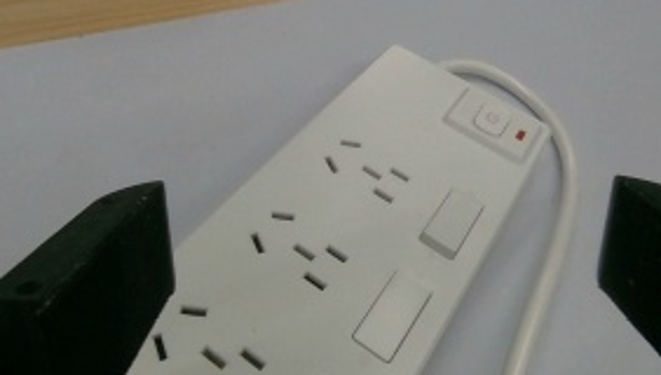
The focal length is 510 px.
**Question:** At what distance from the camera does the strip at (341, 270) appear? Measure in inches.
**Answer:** 6.7 inches

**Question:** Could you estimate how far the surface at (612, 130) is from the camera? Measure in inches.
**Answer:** 10.5 inches

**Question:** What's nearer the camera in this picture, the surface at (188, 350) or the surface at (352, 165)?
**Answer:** the surface at (188, 350)

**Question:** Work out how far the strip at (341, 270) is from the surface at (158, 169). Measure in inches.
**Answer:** 3.7 inches

